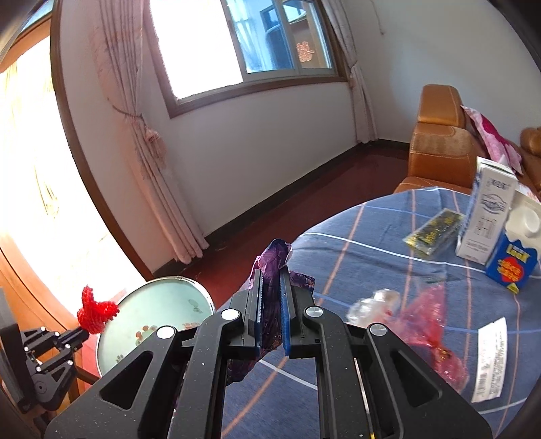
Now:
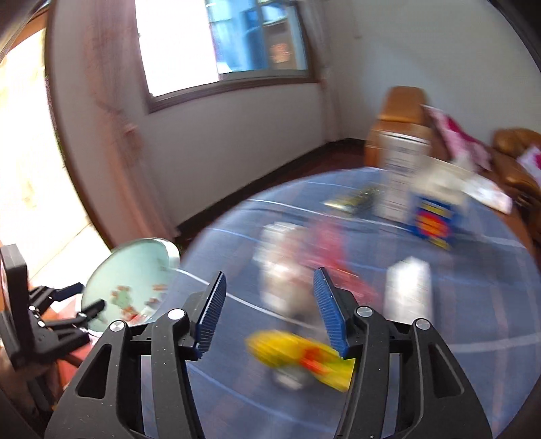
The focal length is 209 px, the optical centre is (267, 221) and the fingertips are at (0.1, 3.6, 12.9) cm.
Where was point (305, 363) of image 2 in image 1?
out of view
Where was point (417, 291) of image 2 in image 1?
[499, 358]
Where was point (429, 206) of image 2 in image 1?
[513, 250]
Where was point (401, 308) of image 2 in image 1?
[486, 379]
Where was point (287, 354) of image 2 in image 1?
out of view
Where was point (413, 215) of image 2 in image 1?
[495, 258]
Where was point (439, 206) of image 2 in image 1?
[521, 250]
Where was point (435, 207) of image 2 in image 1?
[517, 251]
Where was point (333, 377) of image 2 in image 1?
out of view
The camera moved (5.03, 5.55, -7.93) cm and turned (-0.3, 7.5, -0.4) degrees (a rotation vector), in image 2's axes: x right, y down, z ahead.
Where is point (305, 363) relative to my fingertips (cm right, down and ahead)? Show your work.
Same point in image 1: out of view, so can't triangulate
Estimated depth ~ 13.4 cm
Right of the camera ~ 3.0 cm
Down from the camera ~ 11.1 cm
From the fingertips = (right, down, depth) - fingertips = (3.0, 11.1, 13.4) - (0.1, 3.6, 12.9) = (2.9, 7.5, 0.5) cm
If I closed now, would that point be between the fingertips? no
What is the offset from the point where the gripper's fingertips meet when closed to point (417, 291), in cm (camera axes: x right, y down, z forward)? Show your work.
Same point in image 1: (499, 358)
Lens distortion: too large to triangulate
Estimated depth ~ 17.1 cm
Right of the camera ~ 15.9 cm
Down from the camera ~ 7.5 cm
From the fingertips = (right, down, depth) - fingertips = (15.9, 7.5, 17.1) - (0.1, 3.6, 12.9) = (15.8, 3.9, 4.2) cm
If I closed now, would that point be between the fingertips? no
